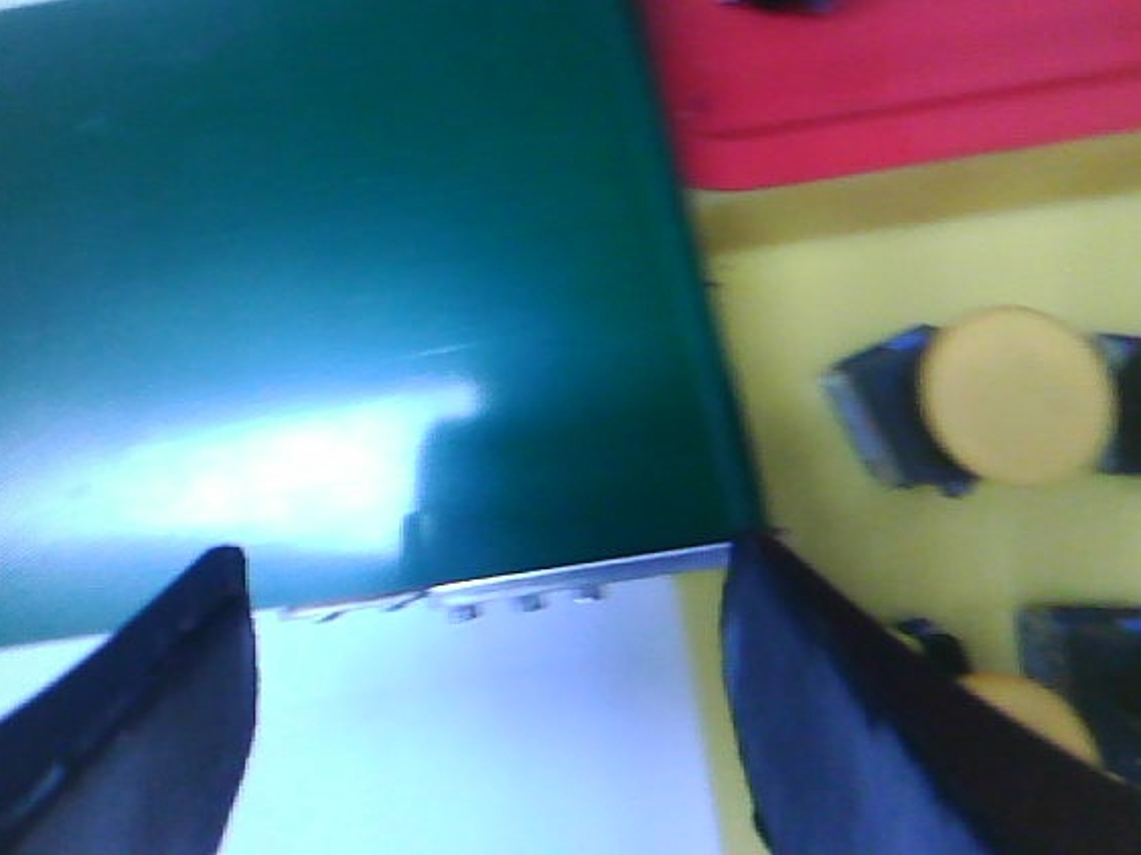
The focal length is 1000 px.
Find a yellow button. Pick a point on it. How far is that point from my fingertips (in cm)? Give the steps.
Where the fingertips would meet: at (511, 619), depth ≈ 11.7 cm
Yellow button: at (1016, 390), depth ≈ 21.0 cm
Ahead = object depth - fingertip depth = 21.0 - 11.7 = 9.3 cm
Right of the fingertips ≈ 10.8 cm
Down from the fingertips ≈ -2.3 cm
Distance = sqrt(ahead^2 + right^2 + down^2) = sqrt(9.3^2 + 10.8^2 + (-2.3)^2) = 14.4 cm
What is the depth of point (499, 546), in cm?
21.8
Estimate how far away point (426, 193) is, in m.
0.23
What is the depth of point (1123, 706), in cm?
24.2
